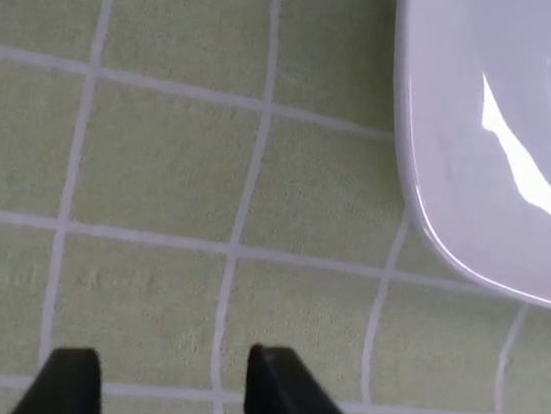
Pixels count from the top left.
Camera-to-pixel (262,22) range?
a) 495 mm b) 1009 mm c) 243 mm
c)
What's farther from the viewpoint: pixel (79,410) or pixel (477,410)?
a) pixel (79,410) b) pixel (477,410)
b)
pixel (125,84) further than 100 mm from cam
a) Yes b) No
a)
please estimate depth for pixel (371,14)
a) 25 mm b) 55 mm c) 258 mm d) 119 mm
c)
What's the spatial distance between pixel (477,410) and pixel (262,22)?
a) 1220 mm b) 280 mm c) 134 mm d) 584 mm
c)
what is distance between pixel (339,81) and pixel (79,410)
a) 87 mm b) 22 mm c) 173 mm d) 44 mm
c)
